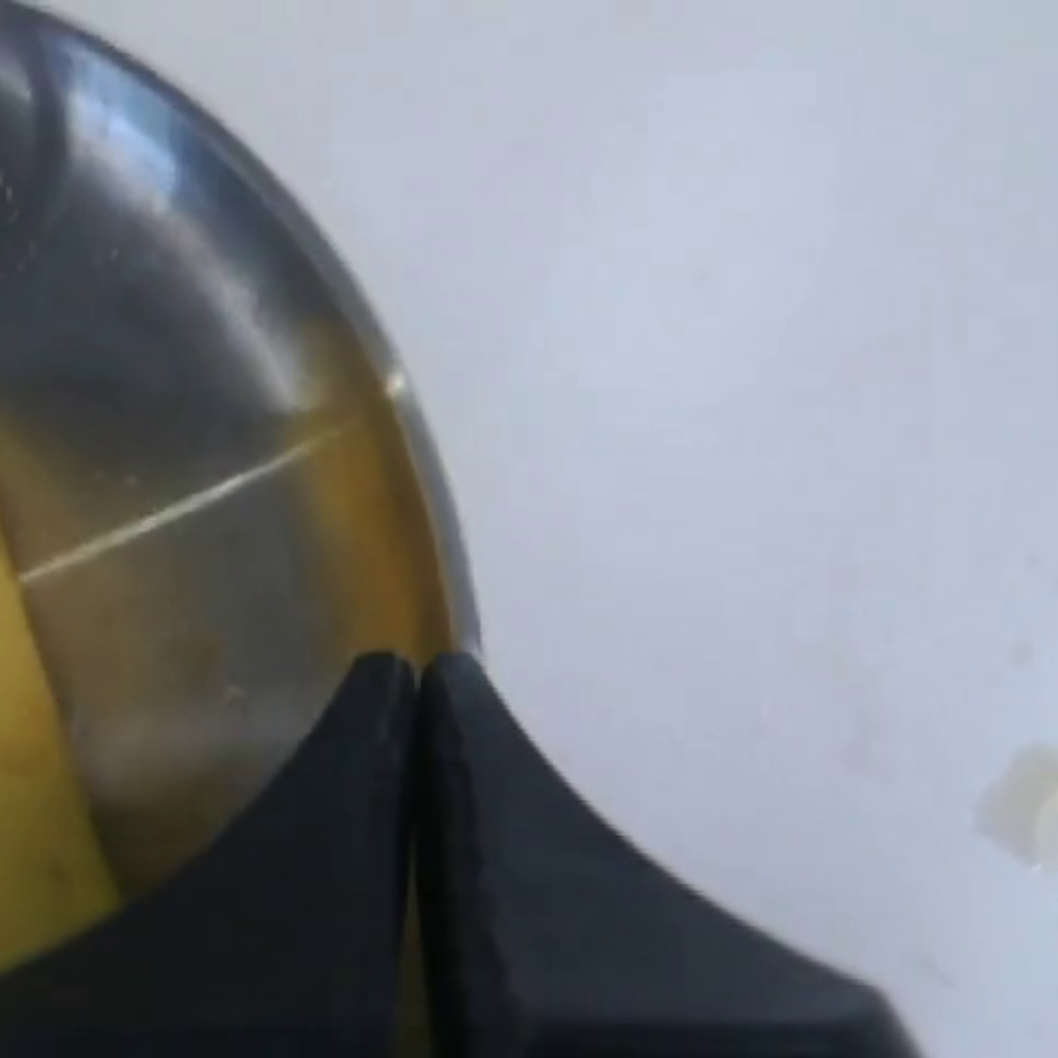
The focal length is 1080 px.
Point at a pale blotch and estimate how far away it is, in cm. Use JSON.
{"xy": [1045, 801], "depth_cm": 14.5}
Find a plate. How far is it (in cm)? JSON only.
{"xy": [206, 441], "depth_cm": 16.4}
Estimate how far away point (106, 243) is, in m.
0.173
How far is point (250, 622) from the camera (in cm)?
15.6
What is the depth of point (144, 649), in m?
0.157
